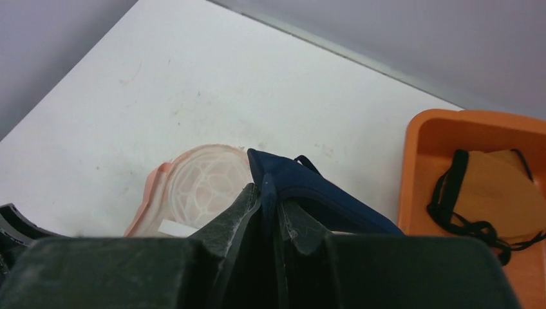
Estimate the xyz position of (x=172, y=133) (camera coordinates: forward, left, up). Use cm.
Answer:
(55.4, 19.4, 4.1)

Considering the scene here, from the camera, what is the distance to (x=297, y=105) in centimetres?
55.9

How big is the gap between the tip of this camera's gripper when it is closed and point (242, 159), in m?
0.38

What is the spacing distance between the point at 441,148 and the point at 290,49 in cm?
35.9

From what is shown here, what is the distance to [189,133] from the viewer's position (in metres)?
0.55

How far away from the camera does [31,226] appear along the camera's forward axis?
1.104ft

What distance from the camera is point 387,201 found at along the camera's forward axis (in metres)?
0.48

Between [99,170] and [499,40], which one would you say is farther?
[99,170]

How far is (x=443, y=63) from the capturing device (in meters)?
0.51

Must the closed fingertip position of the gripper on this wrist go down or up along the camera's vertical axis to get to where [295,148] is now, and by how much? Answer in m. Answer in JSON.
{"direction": "up", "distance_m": 0.029}

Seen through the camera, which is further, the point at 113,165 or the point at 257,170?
the point at 113,165

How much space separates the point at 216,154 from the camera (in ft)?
1.74

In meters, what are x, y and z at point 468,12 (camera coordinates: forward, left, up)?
(0.416, -0.298, 0.213)

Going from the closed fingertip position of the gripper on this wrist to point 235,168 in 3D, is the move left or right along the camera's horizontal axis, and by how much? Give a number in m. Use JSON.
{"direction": "left", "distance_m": 0.063}

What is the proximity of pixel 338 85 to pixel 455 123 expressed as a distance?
230 mm

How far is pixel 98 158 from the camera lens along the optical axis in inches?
21.49

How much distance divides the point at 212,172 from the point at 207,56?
0.27 meters

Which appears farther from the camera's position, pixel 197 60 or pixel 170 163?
pixel 197 60

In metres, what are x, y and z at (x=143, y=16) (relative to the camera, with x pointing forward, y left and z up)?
(0.675, 0.311, 0.336)

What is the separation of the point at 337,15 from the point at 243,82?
0.762 ft

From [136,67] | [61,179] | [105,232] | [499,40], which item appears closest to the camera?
[499,40]

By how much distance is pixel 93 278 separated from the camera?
0.03m

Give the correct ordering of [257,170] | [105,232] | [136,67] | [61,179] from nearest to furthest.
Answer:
1. [257,170]
2. [105,232]
3. [61,179]
4. [136,67]

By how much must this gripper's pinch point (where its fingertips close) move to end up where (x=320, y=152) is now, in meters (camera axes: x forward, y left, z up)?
(0.369, -0.095, 0.021)

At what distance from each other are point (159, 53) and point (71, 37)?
21.7cm

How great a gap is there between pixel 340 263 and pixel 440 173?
1.745ft

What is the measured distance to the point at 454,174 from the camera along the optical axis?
430 mm
